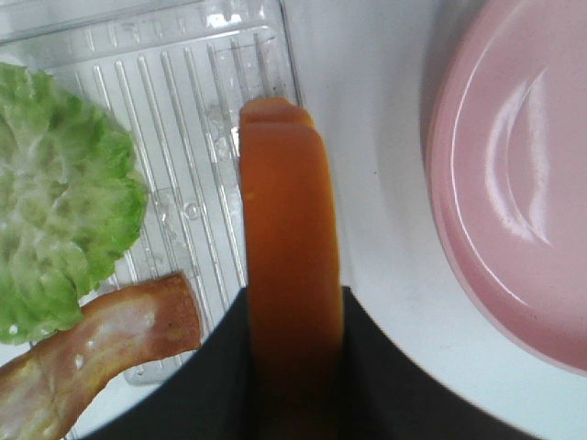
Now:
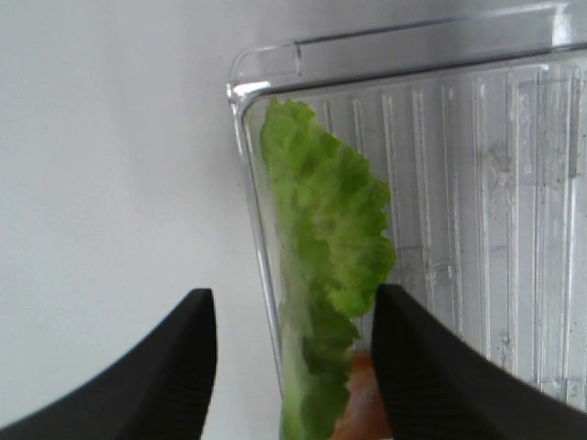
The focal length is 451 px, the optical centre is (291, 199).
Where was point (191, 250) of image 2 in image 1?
out of view
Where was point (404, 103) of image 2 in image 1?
[134, 68]
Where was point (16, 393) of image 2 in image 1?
out of view
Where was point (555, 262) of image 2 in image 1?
hidden
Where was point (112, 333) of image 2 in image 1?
out of view
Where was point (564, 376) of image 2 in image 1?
hidden
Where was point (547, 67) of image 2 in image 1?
[236, 35]
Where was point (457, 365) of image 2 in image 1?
on the gripper
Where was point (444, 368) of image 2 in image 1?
on the gripper
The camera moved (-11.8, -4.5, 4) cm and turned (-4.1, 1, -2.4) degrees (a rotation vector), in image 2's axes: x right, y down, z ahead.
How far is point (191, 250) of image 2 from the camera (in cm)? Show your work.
Match in image 1: out of view, so can't triangulate
Depth by eye ≈ 18.9 cm
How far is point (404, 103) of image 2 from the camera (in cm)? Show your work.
Match in image 1: (134, 68)
Lens distortion: small
Without the rotation = (134, 68) rotated by (4.1, -1, 2.4) degrees = (128, 24)
Parallax in x = 128 − 404 = -276 px
Pixels from centre = 128 − 291 = -163 px
Depth = (focal length × move right − pixels from centre × move ahead) ÷ parallax = (451 × (-11.8) − (-163) × 4) ÷ (-276) = (-5321.8 − (-652)) ÷ (-276) = -4669.8 ÷ (-276) = 16.9 cm
